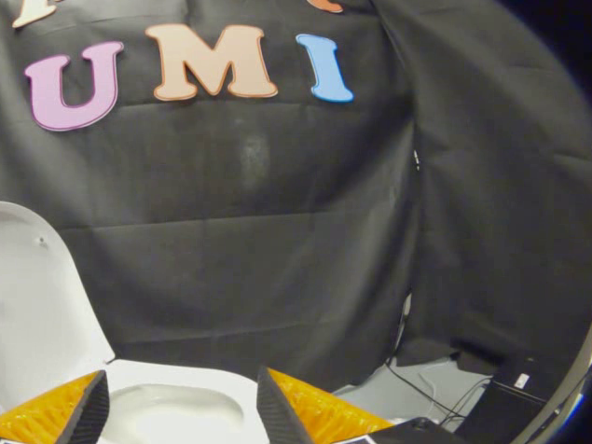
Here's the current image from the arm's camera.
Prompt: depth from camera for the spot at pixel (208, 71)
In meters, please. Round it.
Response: ~0.71 m

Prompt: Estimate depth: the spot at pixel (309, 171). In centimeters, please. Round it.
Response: ~88 cm

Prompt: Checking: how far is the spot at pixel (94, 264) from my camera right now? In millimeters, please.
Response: ~634 mm

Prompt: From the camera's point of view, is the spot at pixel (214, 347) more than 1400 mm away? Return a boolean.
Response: False

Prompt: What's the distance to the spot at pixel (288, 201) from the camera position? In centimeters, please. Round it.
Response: ~86 cm

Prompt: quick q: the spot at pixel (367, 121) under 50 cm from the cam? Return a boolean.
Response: False

